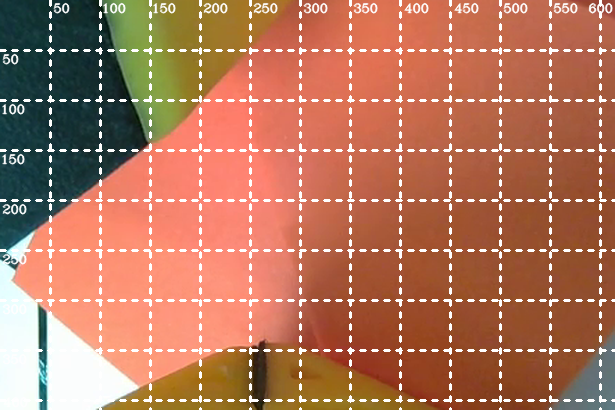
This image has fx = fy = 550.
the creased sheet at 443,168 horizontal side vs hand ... right
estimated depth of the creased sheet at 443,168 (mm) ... 77
